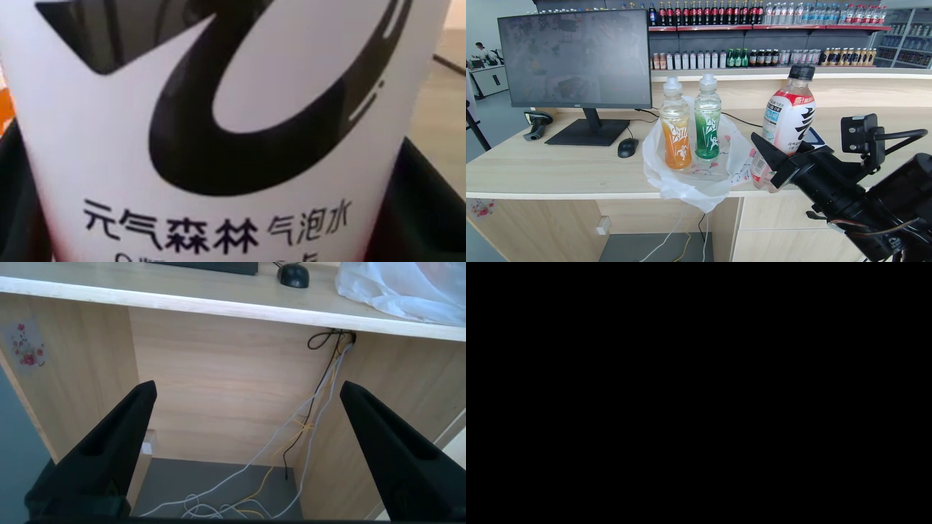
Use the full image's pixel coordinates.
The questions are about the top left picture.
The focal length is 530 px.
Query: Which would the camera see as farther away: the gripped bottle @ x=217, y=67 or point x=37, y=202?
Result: point x=37, y=202
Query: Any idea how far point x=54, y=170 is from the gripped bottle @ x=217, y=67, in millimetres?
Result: 30 mm
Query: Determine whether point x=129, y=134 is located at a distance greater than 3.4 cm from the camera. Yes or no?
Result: yes
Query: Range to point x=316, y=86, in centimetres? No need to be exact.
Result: 6 cm
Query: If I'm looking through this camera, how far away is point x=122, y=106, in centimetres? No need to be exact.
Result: 6 cm
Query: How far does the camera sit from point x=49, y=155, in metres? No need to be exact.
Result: 0.07 m
